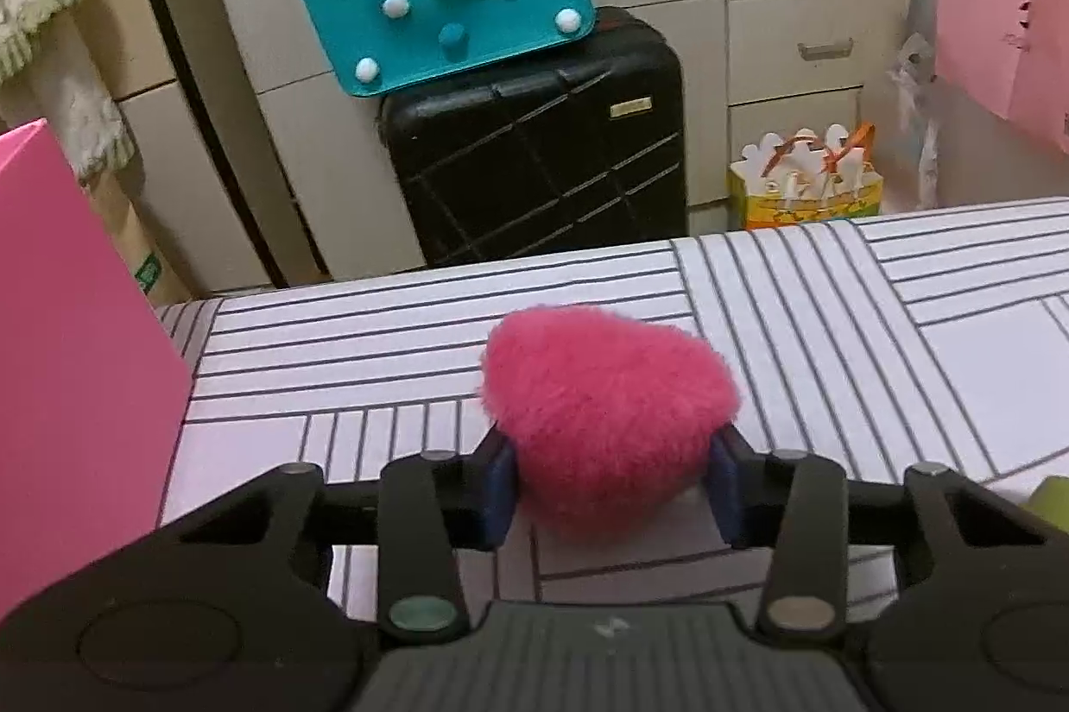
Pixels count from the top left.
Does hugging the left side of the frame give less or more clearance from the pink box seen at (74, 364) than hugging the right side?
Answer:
less
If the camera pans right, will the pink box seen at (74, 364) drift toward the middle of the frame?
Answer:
no
